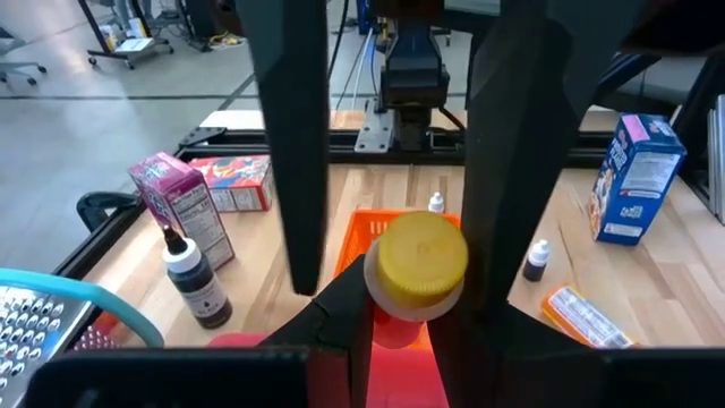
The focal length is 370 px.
(1) In a list sorted by increasing x-coordinate, would an object exactly at the image centre come before or after the small bottle @ (193,275)?
Solution: after
(2) From the camera's view, can you rule out the yellow cap @ (421,244) being to the right of the small bottle @ (193,275)?
Solution: no
(3) Compared with the yellow cap @ (421,244), is the small bottle @ (193,275) the object that calls for a wider grip from the robot hand?
Solution: yes
(4) If the camera focused exactly on the small bottle @ (193,275), would the yellow cap @ (421,244) be blurred because it lies behind the focus or in front of the focus?
Solution: in front of the focus
